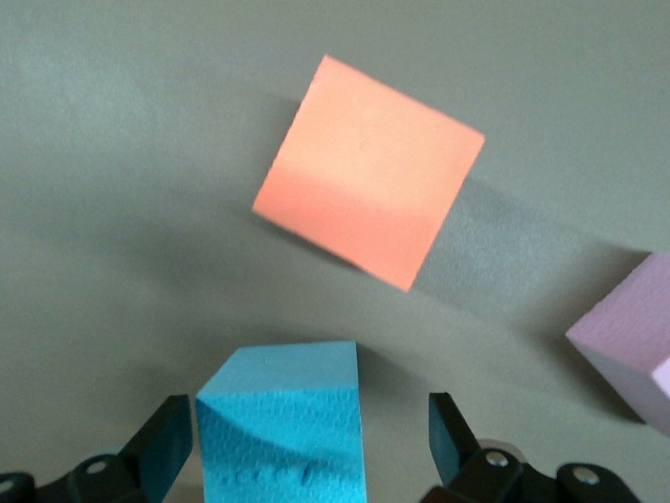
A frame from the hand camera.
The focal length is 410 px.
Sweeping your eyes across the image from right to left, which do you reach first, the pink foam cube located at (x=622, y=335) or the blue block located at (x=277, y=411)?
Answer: The pink foam cube
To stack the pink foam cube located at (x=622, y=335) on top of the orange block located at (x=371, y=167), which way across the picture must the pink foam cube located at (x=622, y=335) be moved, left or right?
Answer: Left
